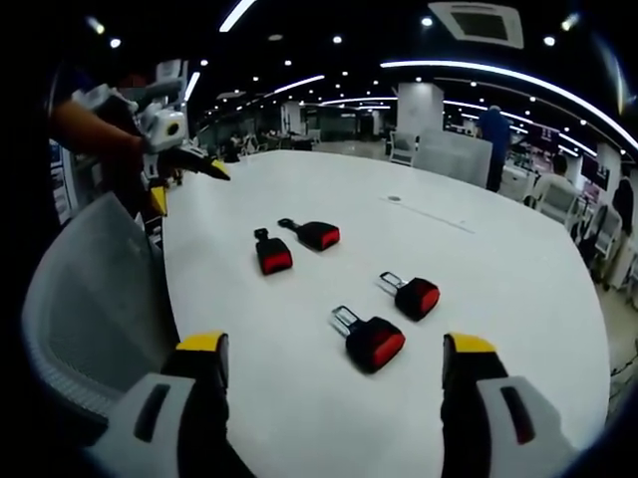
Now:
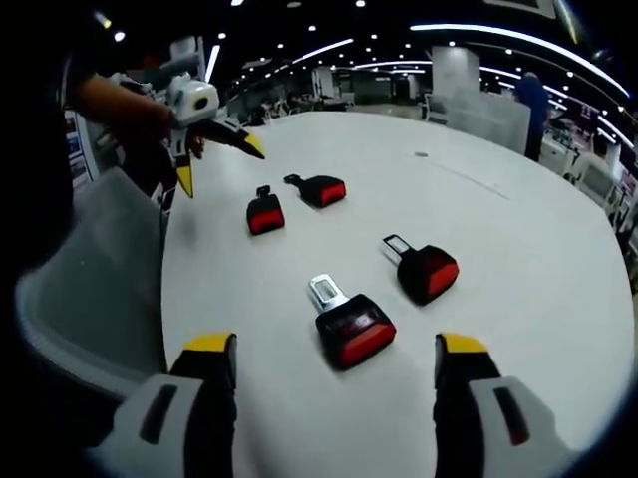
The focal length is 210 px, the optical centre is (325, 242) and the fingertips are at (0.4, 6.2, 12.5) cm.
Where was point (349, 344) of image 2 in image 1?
[377, 351]
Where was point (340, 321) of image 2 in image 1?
[367, 335]
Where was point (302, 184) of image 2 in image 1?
[299, 229]
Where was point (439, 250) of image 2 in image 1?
[423, 280]
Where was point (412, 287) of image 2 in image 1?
[408, 308]
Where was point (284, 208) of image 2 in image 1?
[292, 252]
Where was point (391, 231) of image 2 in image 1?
[383, 268]
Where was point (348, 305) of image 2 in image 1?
[369, 324]
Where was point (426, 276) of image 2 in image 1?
[419, 299]
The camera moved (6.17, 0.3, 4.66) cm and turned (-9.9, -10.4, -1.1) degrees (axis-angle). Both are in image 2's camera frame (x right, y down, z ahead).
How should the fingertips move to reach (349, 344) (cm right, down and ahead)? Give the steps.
Match in image 1: (377, 351)
Lens distortion: too large to triangulate
Depth by eye ≈ 12.5 cm
Right of the camera ≈ 1.6 cm
Down from the camera ≈ 6.6 cm
Offset = (right, down, depth) - fingertips = (1.6, 6.6, 12.5) - (0.4, 6.2, 12.5) = (1.2, 0.4, 0.0) cm
Between the fingers? yes
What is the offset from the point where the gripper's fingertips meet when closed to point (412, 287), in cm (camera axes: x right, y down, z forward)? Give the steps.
Match in image 1: (408, 308)
Lens distortion: too large to triangulate
Depth by eye ≈ 17.0 cm
Right of the camera ≈ 7.5 cm
Down from the camera ≈ 3.9 cm
Offset = (right, down, depth) - fingertips = (7.5, 3.9, 17.0) - (0.4, 6.2, 12.5) = (7.1, -2.3, 4.5) cm
Between the fingers? no
